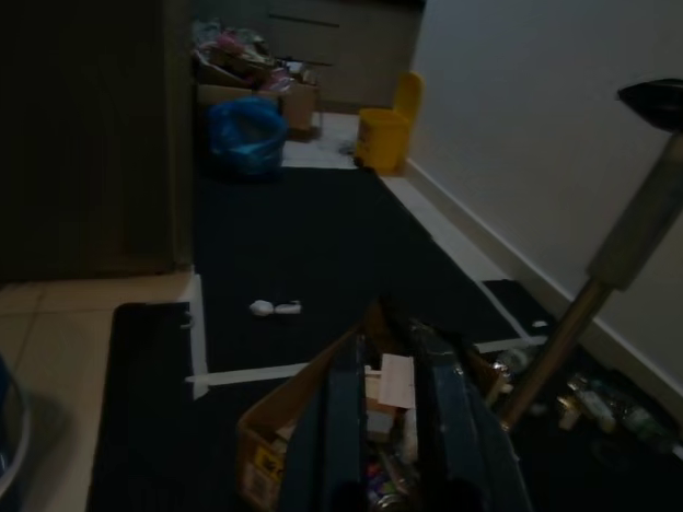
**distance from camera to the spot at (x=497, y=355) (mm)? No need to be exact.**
Somewhere near 1022 millimeters.

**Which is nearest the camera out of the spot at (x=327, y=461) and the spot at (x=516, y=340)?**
Looks like the spot at (x=327, y=461).

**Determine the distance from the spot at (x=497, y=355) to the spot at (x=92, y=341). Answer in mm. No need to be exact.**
approx 861 millimeters

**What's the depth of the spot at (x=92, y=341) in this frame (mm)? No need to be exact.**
Depth: 850 millimeters.

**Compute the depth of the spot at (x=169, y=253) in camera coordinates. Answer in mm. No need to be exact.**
Around 1023 millimeters.

